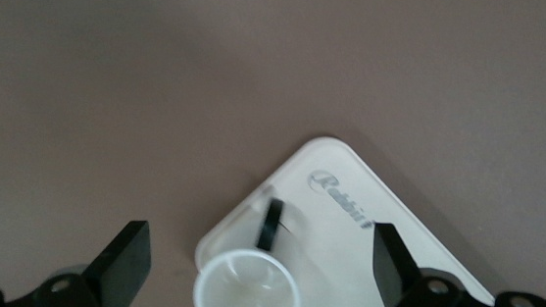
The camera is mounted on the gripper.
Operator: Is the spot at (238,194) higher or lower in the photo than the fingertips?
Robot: higher
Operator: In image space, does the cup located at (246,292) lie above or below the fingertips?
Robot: below
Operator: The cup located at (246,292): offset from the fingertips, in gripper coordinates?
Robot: 32 millimetres left, then 165 millimetres down, then 226 millimetres forward
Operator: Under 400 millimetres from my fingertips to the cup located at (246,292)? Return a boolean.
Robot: true
